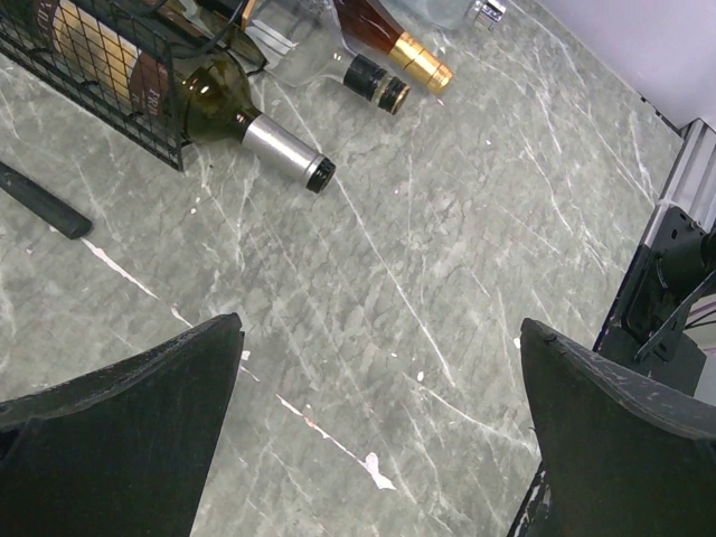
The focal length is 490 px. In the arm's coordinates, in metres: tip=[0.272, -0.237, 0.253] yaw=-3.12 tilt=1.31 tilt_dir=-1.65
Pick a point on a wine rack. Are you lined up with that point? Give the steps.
Wine rack: at (0, 21)
Going straight down, the gripper lands at: (276, 414)
Offset right in the picture ≈ -0.237 m
Offset up in the picture ≈ 0.268 m
Picture right, in the arm's axes = (cos(yaw), sin(yaw)) = (cos(-3.12), sin(-3.12)) = (-1.000, -0.022)
Picture up, in the arm's axes = (-sin(yaw), cos(yaw)) = (0.022, -1.000)
Move = offset right × picture right + offset up × picture up = -0.237 × (-1.000, -0.022) + 0.268 × (0.022, -1.000) = (0.243, -0.263) m
New position = tip + move = (0.272, -0.237) + (0.243, -0.263) = (0.515, -0.500) m
Distance to move = √(0.243² + (-0.263)²) = 0.358 m
Lined up (within 0.02 m)? 0.358 ≥ 0.02, so no
